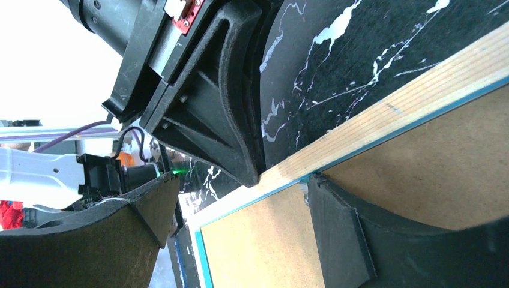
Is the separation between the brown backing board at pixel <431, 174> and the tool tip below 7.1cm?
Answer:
No.
